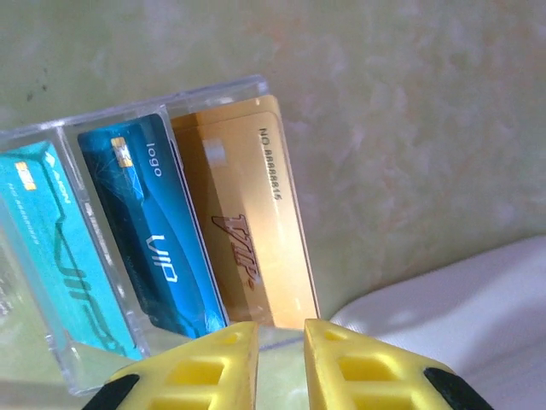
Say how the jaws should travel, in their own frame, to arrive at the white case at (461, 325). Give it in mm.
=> Go 94 millimeters to the right, 55 millimeters down and 60 millimeters forward.
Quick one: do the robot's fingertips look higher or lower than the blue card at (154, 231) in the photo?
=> In the photo, the robot's fingertips appear lower than the blue card at (154, 231).
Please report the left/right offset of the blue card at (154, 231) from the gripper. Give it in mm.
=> Approximately 48 millimeters to the left.
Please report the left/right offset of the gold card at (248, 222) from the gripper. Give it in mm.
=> Approximately 12 millimeters to the left.
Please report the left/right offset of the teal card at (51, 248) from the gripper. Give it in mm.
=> Approximately 94 millimeters to the left.
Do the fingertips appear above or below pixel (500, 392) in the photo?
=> In the photo, the fingertips are above pixel (500, 392).
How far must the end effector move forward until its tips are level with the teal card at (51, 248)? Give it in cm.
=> Roughly 4.7 centimeters.
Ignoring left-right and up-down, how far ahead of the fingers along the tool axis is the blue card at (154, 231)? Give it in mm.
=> Close to 42 millimeters.
